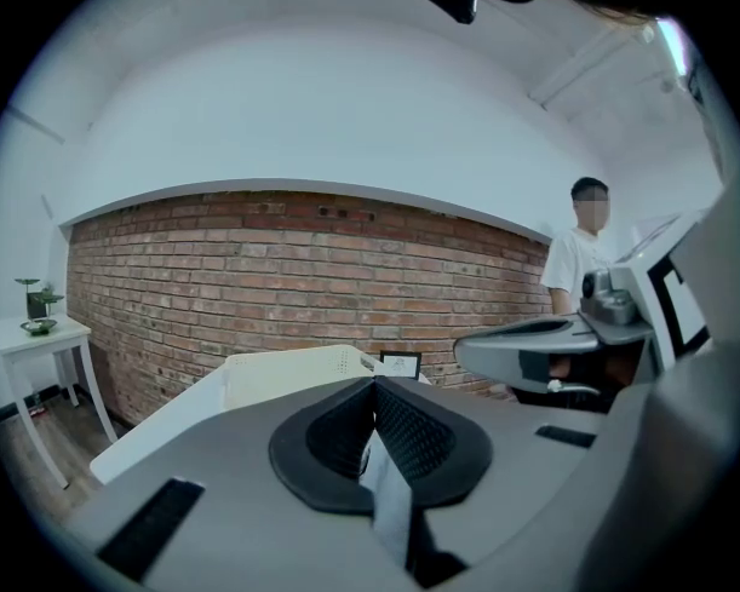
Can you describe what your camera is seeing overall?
I see a room through a wide fisheye view, with a brick lower wall and a plain pale wall above it. A person stands on the right near another gripper-like device, and a table with greenery is on the left. My own grey gripper with dark textured pads fills the foreground.
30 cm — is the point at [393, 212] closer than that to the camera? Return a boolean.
false
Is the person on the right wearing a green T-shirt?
No, the T-shirt is white.
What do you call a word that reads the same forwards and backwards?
A palindrome
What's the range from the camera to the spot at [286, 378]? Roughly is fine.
47 cm
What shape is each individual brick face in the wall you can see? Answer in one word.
Rectangular
